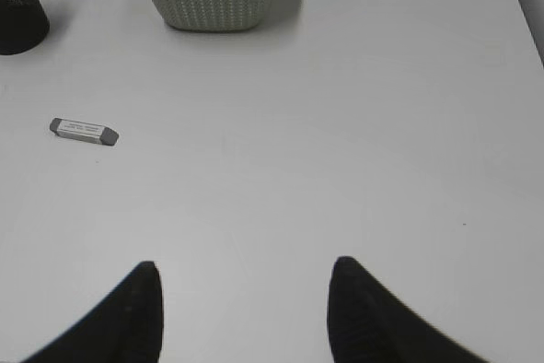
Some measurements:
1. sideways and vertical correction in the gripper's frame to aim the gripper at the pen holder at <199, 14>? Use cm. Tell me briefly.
Move 4.3 cm left and 5.3 cm up.
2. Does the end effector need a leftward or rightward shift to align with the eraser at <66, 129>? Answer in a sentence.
The side of the gripper that the eraser at <66, 129> is on is the left.
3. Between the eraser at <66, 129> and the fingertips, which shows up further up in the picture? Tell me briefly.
The eraser at <66, 129> is further up in the picture.
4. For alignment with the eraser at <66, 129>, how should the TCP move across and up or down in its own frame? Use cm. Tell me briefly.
Move the gripper 16.9 cm left and 4.7 cm down.
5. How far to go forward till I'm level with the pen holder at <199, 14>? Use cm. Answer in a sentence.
The fingertips would come level with the pen holder at <199, 14> after a forward move of 43.3 cm.
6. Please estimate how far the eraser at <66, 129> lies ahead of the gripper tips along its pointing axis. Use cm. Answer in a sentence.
Moving straight along its axis, the tool tip reaches the level of the eraser at <66, 129> after 33.6 cm.
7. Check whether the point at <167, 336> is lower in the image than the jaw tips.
Yes.
